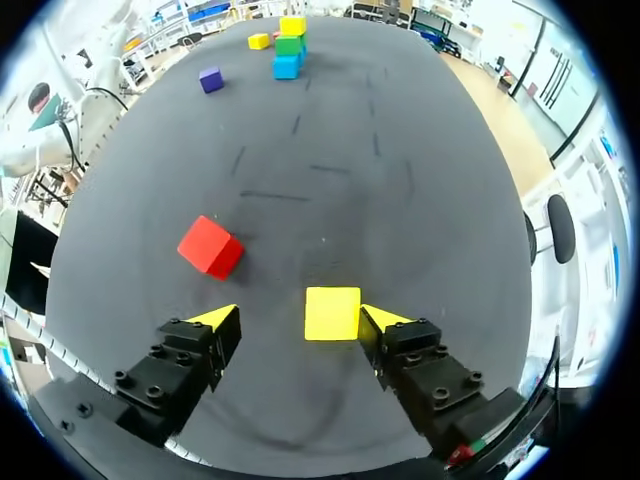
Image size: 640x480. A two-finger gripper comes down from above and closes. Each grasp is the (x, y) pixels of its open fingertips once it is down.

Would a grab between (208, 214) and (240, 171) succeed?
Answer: No

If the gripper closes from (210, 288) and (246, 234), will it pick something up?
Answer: Yes

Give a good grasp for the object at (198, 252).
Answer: [[181, 260], [257, 240]]

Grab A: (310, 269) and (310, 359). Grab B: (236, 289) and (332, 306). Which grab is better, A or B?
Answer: A

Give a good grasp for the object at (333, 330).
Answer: [[288, 314], [369, 313]]

